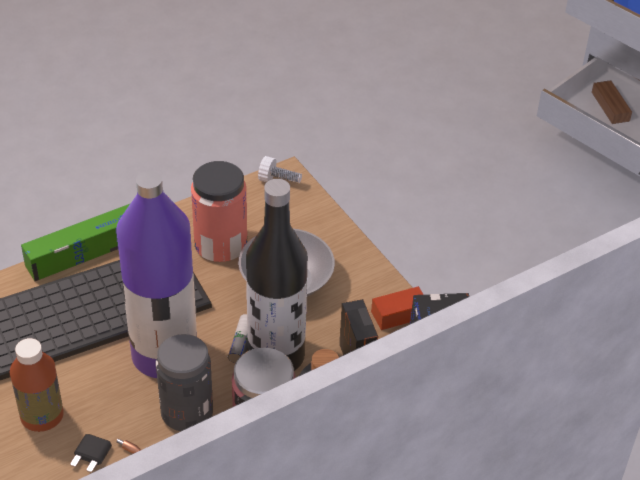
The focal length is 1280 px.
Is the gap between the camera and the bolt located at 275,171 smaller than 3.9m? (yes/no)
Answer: Yes
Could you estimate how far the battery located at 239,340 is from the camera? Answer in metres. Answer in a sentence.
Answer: The battery located at 239,340 sits 1.70m from the camera.
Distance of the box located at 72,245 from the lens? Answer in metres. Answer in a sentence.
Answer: The distance between the lens and the box located at 72,245 is 1.78m.
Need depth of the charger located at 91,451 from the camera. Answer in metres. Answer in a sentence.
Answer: Looking through the camera, the charger located at 91,451 is about 1.57m away.
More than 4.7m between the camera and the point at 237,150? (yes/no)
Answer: No
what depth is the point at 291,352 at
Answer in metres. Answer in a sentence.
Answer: In camera coordinates, the point at 291,352 has a depth of 1.66m.
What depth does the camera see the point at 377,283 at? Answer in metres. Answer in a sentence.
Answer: From where the picture was taken, the point at 377,283 is about 1.80m away.
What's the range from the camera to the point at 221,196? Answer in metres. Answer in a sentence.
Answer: The range from the camera to the point at 221,196 is 1.73m.
